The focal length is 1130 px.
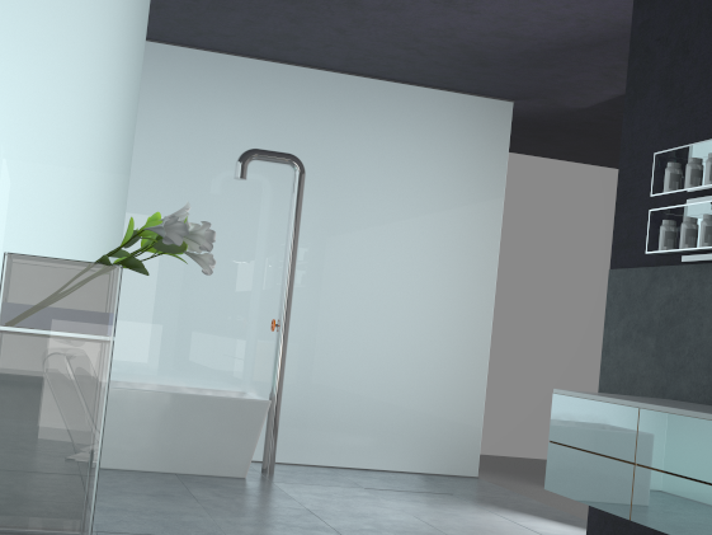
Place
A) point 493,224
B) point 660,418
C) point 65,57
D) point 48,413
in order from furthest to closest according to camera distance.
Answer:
point 493,224 > point 65,57 > point 48,413 > point 660,418

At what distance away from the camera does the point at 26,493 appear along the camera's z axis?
5538 mm

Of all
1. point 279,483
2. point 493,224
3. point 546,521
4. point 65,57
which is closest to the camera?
point 65,57

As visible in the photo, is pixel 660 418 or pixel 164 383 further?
pixel 164 383

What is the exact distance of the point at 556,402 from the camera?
6.20 m

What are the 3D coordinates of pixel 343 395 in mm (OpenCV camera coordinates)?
(-122, 1228, 10782)

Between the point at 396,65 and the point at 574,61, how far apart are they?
1.68 meters

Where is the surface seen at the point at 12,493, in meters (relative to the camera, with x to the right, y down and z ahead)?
(-1.69, 1.11, 5.52)

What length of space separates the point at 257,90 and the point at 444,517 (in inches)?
177

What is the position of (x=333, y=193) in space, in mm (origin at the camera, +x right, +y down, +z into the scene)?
(-220, -708, 10819)

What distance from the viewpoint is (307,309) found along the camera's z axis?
10710 millimetres

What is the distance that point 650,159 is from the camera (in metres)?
7.00

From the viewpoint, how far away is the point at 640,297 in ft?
22.6

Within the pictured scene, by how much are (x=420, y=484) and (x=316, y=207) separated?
9.10 feet

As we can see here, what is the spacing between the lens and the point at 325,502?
845cm

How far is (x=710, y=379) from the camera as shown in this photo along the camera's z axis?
6.09 metres

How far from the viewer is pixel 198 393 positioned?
30.6 ft

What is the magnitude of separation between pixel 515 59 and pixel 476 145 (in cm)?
160

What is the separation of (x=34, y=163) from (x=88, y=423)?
1.63 meters

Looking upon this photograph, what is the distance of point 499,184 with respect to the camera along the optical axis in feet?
37.1

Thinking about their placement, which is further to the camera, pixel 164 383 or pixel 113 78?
pixel 164 383

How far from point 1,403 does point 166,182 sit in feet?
16.7

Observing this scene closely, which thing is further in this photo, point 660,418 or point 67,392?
point 67,392
